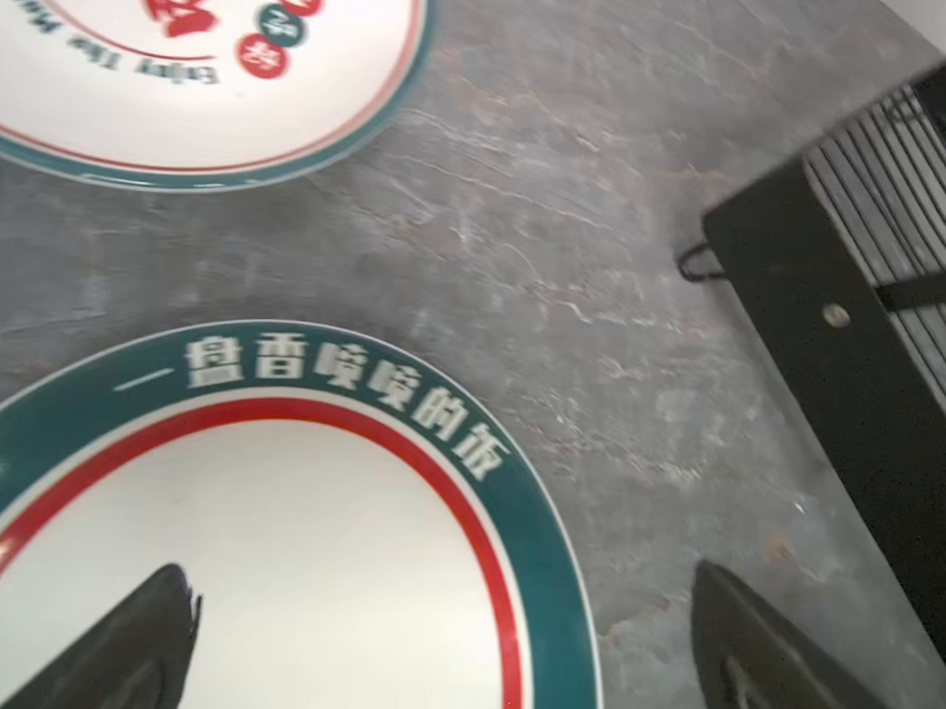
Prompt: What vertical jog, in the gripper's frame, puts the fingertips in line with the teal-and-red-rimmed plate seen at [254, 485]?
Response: It's 37 millimetres down.

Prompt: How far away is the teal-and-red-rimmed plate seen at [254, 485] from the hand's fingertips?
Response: 88 millimetres, roughly.

